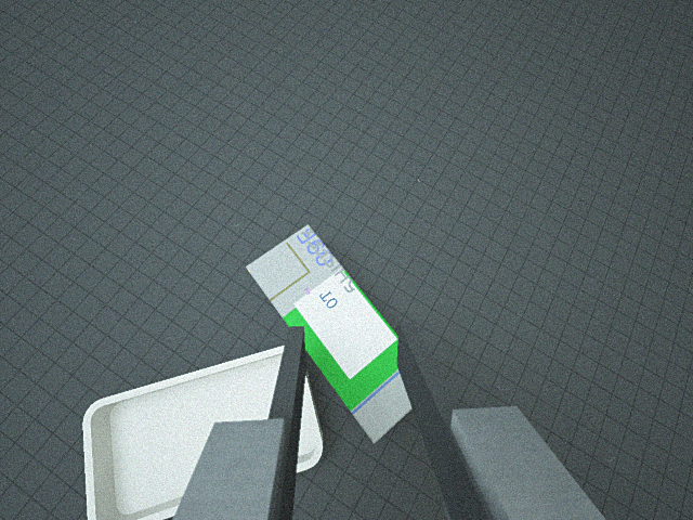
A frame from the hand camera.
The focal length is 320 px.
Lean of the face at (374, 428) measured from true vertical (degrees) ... 89 deg
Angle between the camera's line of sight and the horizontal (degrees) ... 72 deg
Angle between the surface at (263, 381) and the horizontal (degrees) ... 0 deg
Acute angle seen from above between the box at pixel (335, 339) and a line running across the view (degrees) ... 52 deg
